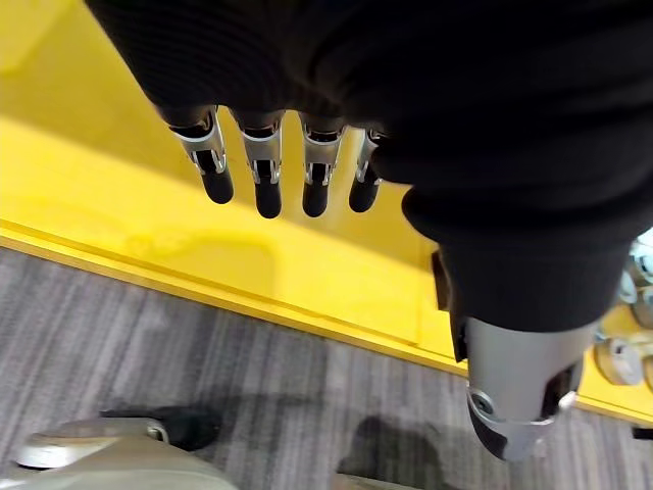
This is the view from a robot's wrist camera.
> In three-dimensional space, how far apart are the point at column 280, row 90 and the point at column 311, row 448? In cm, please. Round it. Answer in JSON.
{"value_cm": 67}
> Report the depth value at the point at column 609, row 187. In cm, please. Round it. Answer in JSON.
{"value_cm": 4}
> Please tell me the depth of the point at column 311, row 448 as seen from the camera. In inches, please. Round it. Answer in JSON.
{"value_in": 24}
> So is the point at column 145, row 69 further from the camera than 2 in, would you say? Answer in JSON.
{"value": true}
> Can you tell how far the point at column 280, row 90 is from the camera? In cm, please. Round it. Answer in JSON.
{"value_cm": 7}
